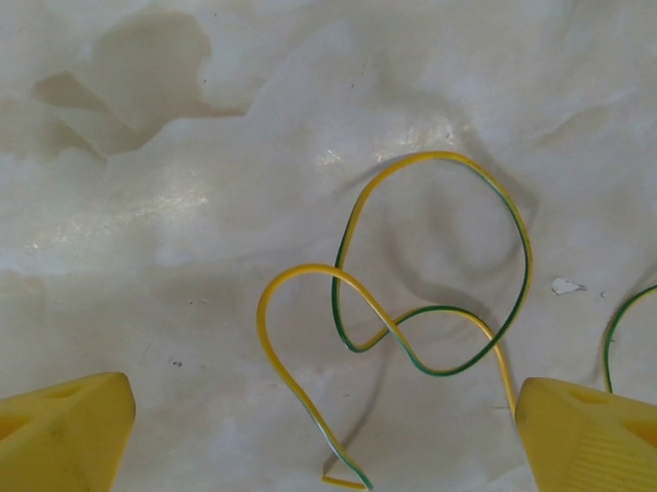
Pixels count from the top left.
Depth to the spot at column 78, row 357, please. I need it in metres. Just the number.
0.103
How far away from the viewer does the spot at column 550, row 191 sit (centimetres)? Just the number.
11.3
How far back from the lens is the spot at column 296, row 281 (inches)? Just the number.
4.2
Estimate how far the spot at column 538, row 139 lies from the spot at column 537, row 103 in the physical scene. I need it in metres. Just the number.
0.010
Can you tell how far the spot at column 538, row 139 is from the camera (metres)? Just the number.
0.110
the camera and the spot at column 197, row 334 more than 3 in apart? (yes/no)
yes
